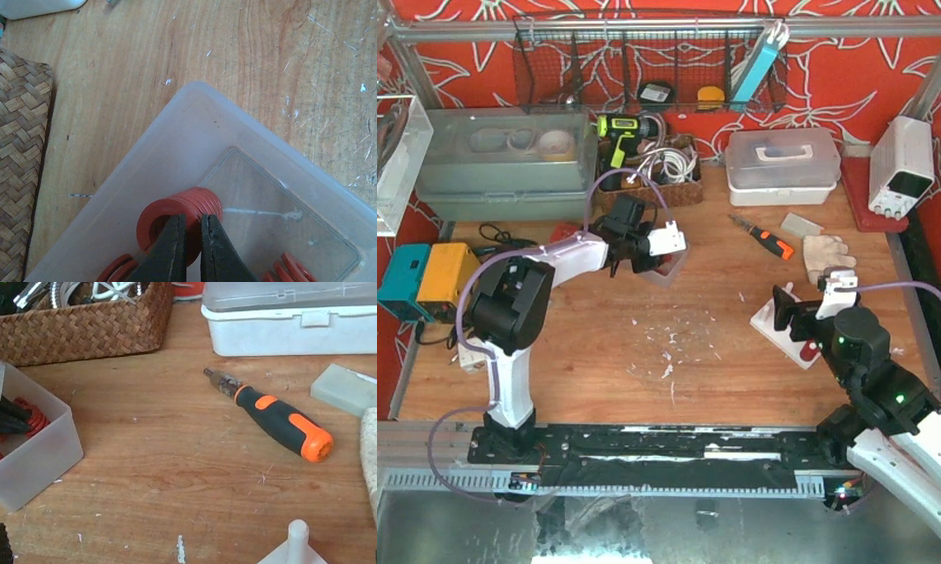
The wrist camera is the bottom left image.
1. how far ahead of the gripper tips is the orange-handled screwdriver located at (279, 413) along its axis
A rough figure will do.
28cm ahead.
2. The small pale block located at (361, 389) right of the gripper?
Yes.
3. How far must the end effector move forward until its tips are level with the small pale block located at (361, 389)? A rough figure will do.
Approx. 32cm.
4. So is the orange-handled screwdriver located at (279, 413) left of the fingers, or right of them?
I'd say right.
